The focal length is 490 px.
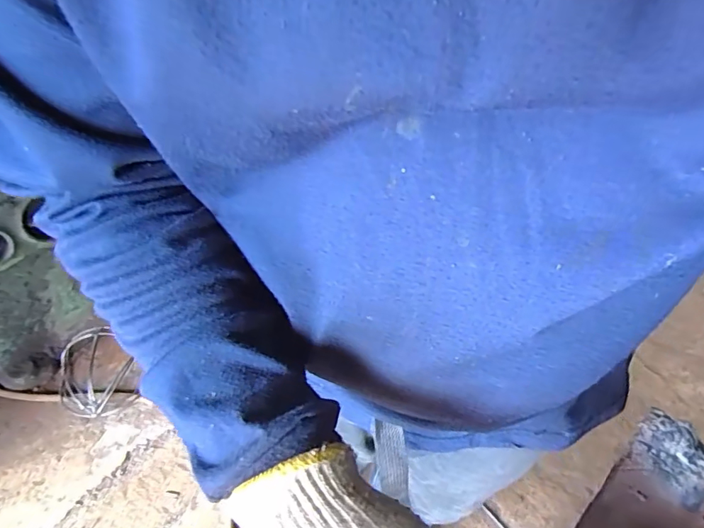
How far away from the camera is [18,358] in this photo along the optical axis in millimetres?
1138

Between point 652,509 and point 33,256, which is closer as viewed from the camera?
point 652,509

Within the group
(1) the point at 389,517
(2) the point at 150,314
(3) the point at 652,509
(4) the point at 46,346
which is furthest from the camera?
(4) the point at 46,346

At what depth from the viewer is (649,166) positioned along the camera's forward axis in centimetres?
19.5

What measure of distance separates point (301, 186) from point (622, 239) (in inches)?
5.51

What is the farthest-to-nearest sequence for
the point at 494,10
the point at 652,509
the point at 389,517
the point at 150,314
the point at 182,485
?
the point at 182,485
the point at 652,509
the point at 150,314
the point at 389,517
the point at 494,10

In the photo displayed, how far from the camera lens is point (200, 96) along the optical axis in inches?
7.05

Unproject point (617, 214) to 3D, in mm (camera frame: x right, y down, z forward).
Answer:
(102, -18, 196)

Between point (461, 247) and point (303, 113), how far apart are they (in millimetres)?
82

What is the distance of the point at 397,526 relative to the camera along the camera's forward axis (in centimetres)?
18.8

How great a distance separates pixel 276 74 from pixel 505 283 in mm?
118

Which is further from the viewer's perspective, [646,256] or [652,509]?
[652,509]

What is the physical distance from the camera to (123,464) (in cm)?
106.0

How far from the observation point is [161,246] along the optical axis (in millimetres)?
242

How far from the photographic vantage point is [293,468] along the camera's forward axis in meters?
0.199

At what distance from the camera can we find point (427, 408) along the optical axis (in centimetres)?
27.7

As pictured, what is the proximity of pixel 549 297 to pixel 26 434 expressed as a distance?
130.3cm

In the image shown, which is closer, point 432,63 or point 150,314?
point 432,63

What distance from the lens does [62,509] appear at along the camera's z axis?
0.980m

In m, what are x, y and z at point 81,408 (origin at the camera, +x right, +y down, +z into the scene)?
(-0.656, 0.353, 1.124)

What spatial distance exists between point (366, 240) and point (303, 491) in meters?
0.112

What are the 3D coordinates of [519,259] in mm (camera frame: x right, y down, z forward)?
(67, -1, 202)

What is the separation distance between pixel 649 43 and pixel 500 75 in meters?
0.041
